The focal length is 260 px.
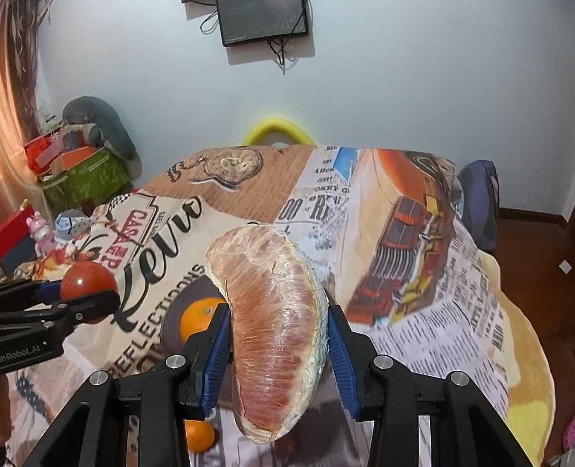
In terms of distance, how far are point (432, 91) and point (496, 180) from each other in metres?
0.541

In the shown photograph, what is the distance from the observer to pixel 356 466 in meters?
0.147

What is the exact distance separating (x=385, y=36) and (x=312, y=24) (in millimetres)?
332

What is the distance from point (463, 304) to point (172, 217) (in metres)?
0.452

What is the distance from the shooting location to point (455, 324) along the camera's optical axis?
0.239 metres

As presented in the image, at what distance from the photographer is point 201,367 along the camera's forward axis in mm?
71

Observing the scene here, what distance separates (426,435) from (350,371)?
18.5 centimetres

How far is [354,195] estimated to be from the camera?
444mm

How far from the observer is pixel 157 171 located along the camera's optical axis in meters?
1.481

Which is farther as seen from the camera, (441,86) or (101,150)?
(101,150)

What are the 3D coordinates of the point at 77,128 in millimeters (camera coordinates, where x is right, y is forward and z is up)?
(-1226, 1099, 653)

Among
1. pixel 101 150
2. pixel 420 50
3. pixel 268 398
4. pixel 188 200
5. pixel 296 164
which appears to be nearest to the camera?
pixel 268 398

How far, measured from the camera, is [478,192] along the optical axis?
1022 millimetres

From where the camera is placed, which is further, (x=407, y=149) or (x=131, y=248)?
(x=407, y=149)

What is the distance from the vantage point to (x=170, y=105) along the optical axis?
48.13 inches

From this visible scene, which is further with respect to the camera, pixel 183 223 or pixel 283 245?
pixel 183 223

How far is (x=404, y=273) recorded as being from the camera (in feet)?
1.048

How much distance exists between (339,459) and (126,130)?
5.798 feet

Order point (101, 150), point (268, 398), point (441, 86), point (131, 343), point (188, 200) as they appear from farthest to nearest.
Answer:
point (101, 150)
point (441, 86)
point (188, 200)
point (131, 343)
point (268, 398)

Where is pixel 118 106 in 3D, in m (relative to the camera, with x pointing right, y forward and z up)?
(-1.007, 1.223, 0.790)

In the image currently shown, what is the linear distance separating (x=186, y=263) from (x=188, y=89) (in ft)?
3.896

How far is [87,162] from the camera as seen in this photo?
113.2 cm

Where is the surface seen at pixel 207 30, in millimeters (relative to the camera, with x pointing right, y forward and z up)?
(-375, 964, 1006)
